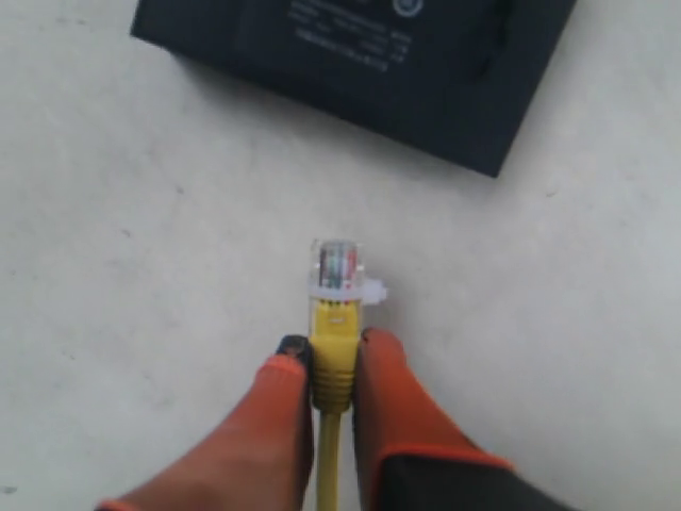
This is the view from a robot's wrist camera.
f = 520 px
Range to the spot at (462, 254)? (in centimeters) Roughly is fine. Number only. 14
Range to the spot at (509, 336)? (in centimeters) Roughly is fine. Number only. 15
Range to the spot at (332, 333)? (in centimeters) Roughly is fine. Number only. 11
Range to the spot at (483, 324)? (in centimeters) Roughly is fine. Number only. 15
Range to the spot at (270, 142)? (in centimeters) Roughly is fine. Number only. 13
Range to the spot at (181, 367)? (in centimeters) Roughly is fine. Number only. 15
